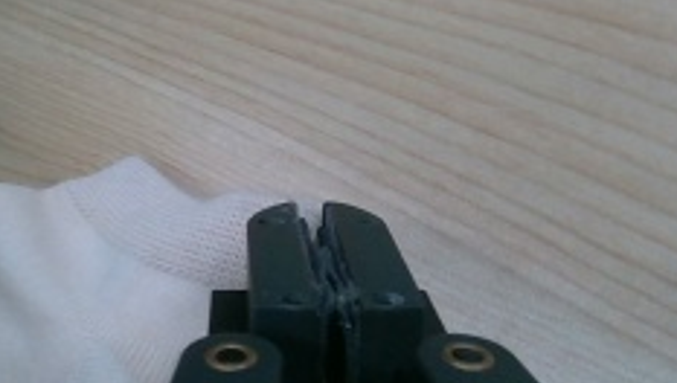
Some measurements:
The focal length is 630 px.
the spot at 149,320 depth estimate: 4 in
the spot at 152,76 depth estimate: 6 in
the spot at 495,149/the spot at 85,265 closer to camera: The spot at 85,265
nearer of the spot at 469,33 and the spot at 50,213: The spot at 50,213
